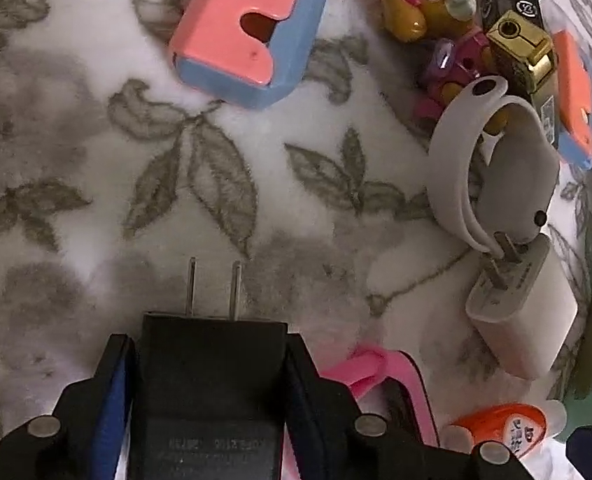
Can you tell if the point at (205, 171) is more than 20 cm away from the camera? no
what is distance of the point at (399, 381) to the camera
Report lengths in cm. 13.0 cm
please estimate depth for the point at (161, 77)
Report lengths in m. 0.127 m
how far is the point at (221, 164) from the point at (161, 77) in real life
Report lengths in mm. 35 mm
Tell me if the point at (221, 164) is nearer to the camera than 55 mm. no
